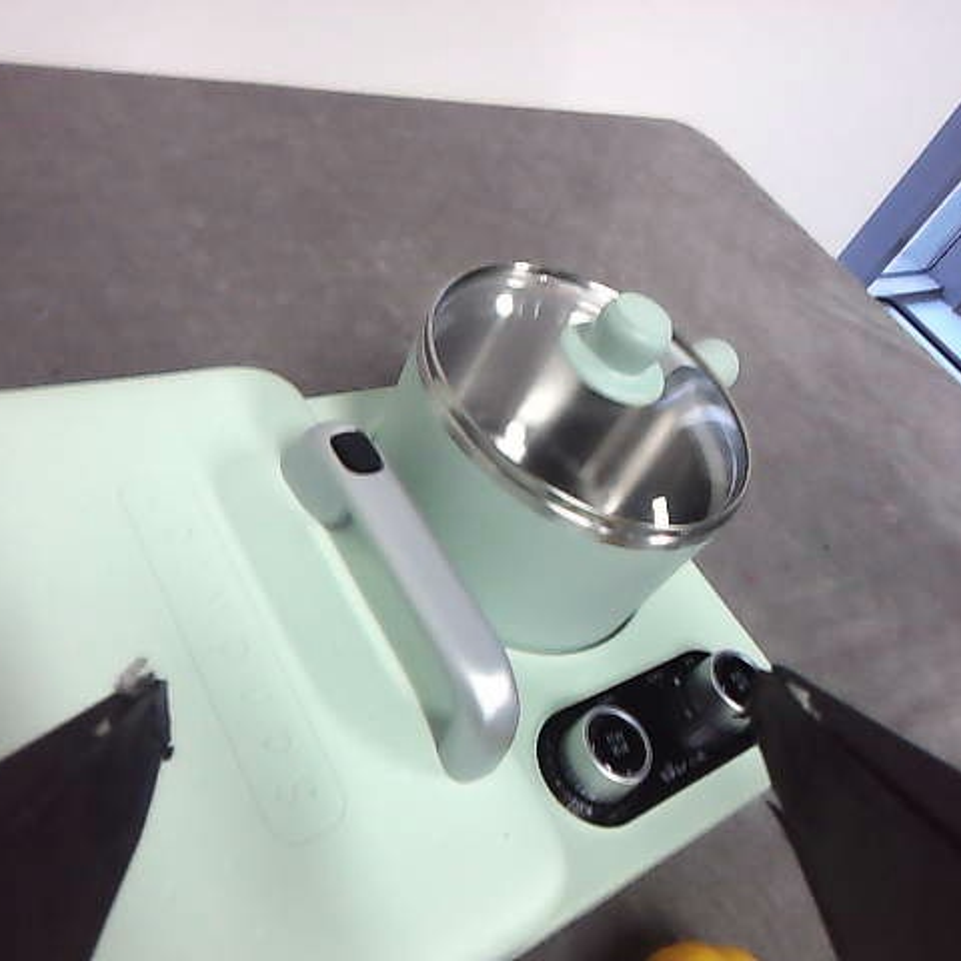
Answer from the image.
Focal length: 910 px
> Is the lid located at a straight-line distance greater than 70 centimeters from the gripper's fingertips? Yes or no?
no
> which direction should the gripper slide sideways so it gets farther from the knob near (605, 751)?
left
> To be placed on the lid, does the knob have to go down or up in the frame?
up
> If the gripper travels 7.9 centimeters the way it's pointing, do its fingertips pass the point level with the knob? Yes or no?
no
